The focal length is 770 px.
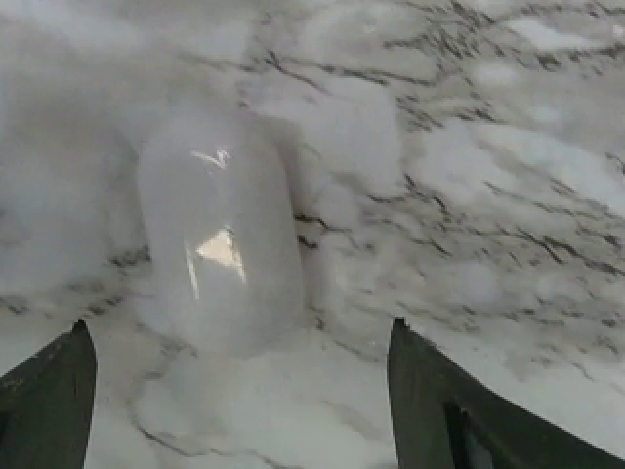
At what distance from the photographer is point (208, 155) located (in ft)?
0.658

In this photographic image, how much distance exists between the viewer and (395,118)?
19.8 centimetres

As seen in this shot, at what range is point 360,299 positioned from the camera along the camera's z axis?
21.3 cm

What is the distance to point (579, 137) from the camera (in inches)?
7.39

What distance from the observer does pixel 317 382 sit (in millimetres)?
222

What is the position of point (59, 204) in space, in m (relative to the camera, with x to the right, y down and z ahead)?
(-0.077, -0.009, 0.230)

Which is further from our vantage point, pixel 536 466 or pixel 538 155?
pixel 538 155

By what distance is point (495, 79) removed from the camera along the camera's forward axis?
189 millimetres

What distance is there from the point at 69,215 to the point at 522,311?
0.440 feet

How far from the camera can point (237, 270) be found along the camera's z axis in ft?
0.637

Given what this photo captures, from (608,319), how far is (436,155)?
6.0cm

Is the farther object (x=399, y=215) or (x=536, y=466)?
(x=399, y=215)

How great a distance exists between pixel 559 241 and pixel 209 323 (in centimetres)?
9.3

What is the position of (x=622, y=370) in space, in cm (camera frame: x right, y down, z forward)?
(7.9, 3.5, 19.9)

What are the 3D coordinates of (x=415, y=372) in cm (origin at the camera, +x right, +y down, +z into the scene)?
(1.6, 2.2, 12.4)

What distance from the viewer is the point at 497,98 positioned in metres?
0.190

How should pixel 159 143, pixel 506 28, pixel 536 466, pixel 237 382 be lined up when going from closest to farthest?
pixel 536 466 → pixel 506 28 → pixel 159 143 → pixel 237 382

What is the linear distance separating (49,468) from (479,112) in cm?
13.0

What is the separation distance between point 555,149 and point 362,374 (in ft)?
0.263

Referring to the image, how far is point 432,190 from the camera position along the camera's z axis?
200mm

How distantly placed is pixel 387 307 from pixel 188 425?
76 mm

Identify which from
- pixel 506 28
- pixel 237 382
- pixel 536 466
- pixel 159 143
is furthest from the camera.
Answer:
pixel 237 382

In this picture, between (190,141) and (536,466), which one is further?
(190,141)
